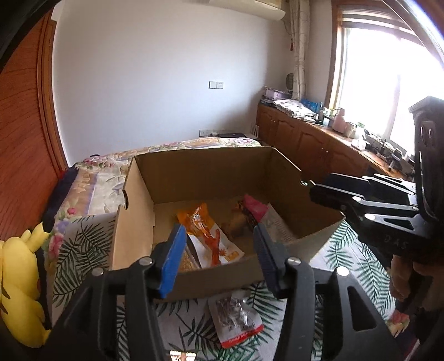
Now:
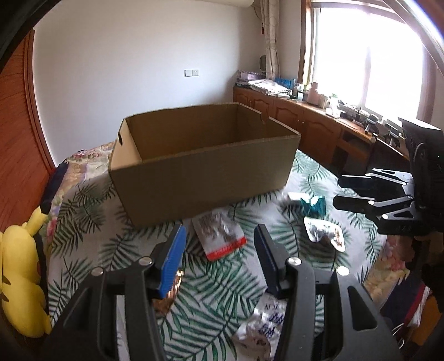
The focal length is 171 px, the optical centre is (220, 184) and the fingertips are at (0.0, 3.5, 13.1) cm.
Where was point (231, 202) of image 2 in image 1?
[252, 282]
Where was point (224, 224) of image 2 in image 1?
[243, 314]
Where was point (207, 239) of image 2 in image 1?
[223, 329]
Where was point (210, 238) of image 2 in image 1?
[226, 328]
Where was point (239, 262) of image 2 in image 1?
[252, 348]
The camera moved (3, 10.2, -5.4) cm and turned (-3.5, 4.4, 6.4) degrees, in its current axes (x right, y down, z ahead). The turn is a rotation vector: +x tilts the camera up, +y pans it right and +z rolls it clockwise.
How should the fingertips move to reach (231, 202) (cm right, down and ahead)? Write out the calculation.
Same point in image 1: (252, 282)
Lens distortion: too large to triangulate
Depth by eye ≈ 29.8 cm
Right of the camera = (x − centre x) × depth / focal length = (231 − 220) × 29.8 / 171 = 1.9 cm
Down from the camera = (y − centre y) × depth / focal length = (202 − 184) × 29.8 / 171 = 3.1 cm
From the fingertips = (right, down, depth) − fingertips = (1.9, 3.1, 29.8) − (0.0, 3.5, 13.1) = (1.9, -0.4, 16.7) cm
Between the fingers? no
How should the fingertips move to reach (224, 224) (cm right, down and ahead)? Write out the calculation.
Same point in image 1: (243, 314)
Lens distortion: too large to triangulate
Depth by eye ≈ 24.7 cm
Right of the camera = (x − centre x) × depth / focal length = (224 − 220) × 24.7 / 171 = 0.6 cm
Down from the camera = (y − centre y) × depth / focal length = (224 − 184) × 24.7 / 171 = 5.8 cm
From the fingertips = (right, down, depth) − fingertips = (0.6, 5.8, 24.7) − (0.0, 3.5, 13.1) = (0.6, 2.3, 11.6) cm
Between the fingers? no
